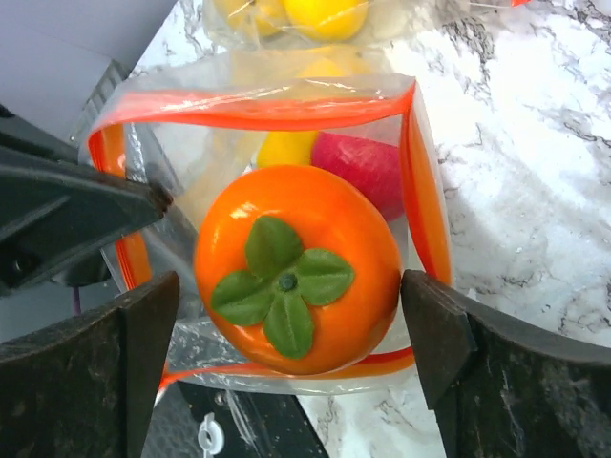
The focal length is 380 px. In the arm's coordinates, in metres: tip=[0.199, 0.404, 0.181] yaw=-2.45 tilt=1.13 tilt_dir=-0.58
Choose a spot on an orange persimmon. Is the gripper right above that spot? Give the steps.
Orange persimmon: pixel (296, 266)
Spot straight below the gripper: (290, 276)
Offset right in the picture ≈ 0.013 m
Offset up in the picture ≈ 0.003 m
Picture right, in the arm's axes = (cos(yaw), sin(yaw)) = (cos(-2.45), sin(-2.45)) = (-0.770, -0.638)
Picture up, in the arm's axes = (-sin(yaw), cos(yaw)) = (0.638, -0.770)
Move = offset right × picture right + offset up × picture up = 0.013 × (-0.770, -0.638) + 0.003 × (0.638, -0.770) = (-0.008, -0.011) m
Target = tip + move = (0.199, 0.404) + (-0.008, -0.011) = (0.191, 0.393) m
Distance to move = √((-0.008)² + (-0.011)²) = 0.014 m
Lined up (within 0.02 m)? 0.014 < 0.02, so yes
